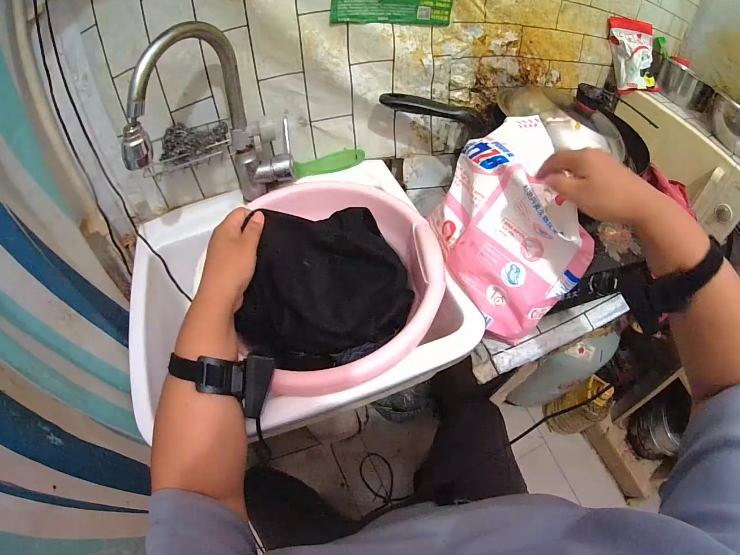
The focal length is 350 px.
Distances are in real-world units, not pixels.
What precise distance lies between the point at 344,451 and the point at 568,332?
34.43 inches

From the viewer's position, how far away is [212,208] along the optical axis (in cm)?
55.8

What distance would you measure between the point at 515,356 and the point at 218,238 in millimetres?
433

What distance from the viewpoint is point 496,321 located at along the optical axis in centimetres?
43.3

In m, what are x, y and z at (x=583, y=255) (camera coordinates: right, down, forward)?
(0.240, -0.026, 0.342)

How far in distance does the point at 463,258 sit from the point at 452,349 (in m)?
0.117

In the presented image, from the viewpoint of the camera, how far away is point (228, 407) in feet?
1.015

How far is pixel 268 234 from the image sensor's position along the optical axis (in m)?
0.421

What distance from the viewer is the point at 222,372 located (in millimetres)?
315

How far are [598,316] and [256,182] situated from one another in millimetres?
618

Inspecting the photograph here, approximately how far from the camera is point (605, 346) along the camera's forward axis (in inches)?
28.55

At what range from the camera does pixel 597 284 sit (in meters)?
0.478

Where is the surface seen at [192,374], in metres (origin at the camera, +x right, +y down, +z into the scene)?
(-0.179, 0.094, 0.304)

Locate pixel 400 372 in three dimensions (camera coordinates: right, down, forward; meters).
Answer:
(0.034, 0.111, 0.398)

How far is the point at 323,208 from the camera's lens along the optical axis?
1.720 ft

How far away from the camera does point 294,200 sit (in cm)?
53.3
